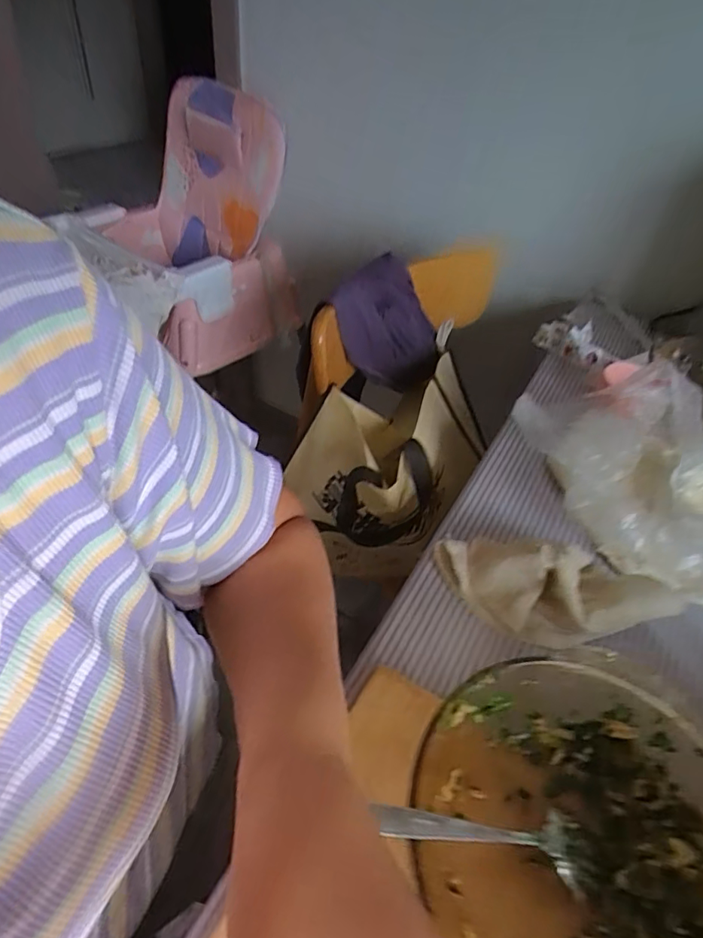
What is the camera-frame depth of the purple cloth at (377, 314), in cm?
80.3
